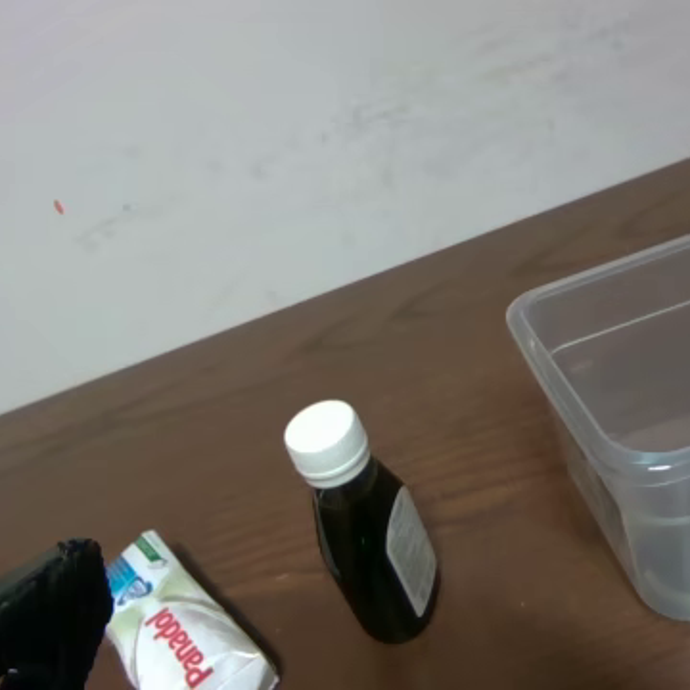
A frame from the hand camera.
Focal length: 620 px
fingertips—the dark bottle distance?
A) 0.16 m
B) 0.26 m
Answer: A
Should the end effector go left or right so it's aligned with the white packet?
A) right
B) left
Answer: B
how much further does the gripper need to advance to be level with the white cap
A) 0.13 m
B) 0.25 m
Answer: A
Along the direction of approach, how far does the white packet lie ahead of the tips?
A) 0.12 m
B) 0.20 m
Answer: A
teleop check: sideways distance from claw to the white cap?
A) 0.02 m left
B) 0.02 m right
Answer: A
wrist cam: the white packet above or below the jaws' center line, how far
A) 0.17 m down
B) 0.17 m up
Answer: A
